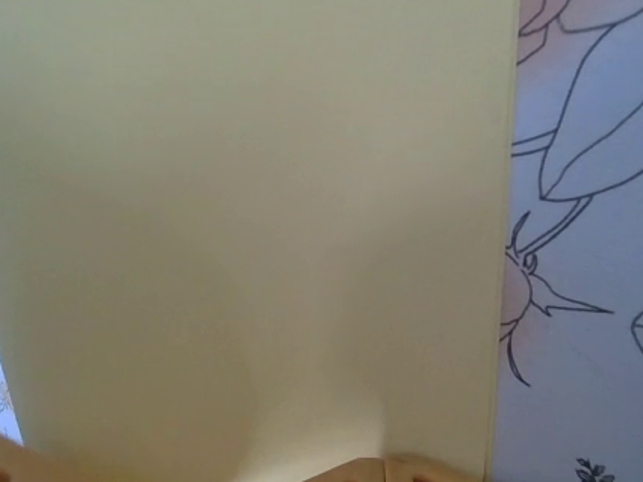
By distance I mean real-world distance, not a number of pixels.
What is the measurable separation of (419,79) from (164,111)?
48 mm

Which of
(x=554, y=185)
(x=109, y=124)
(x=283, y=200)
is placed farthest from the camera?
(x=109, y=124)

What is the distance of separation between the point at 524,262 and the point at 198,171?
0.179ft

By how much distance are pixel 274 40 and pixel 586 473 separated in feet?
0.221

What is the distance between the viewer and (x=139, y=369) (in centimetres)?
12.0

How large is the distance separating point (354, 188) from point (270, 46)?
22mm

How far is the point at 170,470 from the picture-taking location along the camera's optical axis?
0.125 m

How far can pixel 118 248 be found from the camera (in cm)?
11.4

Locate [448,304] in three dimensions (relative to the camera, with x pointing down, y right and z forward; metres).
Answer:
(0.008, 0.016, 0.074)

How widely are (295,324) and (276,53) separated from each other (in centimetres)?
4.0

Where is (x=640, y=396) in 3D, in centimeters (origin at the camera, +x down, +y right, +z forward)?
(1.7, 3.4, 6.0)

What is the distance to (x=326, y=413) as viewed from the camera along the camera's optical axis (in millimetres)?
95

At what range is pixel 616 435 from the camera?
0.208 ft

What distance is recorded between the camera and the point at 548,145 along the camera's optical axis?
6.1cm

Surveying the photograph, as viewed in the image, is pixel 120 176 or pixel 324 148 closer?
pixel 324 148

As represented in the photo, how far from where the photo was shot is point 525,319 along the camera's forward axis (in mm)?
68

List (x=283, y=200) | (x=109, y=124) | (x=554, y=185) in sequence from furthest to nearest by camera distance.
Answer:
(x=109, y=124)
(x=283, y=200)
(x=554, y=185)

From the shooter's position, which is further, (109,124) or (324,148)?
(109,124)

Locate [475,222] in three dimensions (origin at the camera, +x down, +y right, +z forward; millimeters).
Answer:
(-2, 18, 69)

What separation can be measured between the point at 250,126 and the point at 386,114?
2.4cm

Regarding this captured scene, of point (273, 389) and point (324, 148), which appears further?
point (273, 389)

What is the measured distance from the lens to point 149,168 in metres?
0.105

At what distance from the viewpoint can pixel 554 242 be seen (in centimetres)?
6.3
